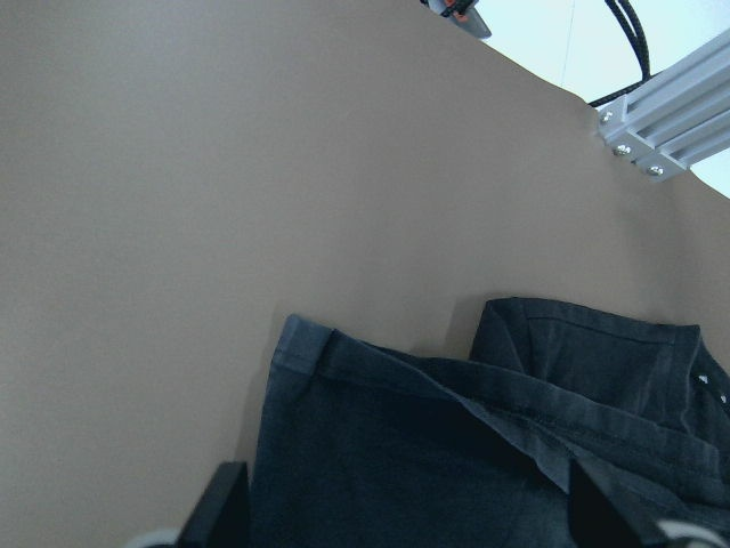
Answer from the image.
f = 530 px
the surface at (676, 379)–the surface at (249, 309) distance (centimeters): 27.7
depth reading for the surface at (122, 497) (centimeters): 19.3
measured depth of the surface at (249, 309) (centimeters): 23.7
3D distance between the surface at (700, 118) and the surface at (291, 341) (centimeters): 28.7
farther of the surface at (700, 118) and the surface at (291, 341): surface at (700, 118)
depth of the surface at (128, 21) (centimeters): 25.6
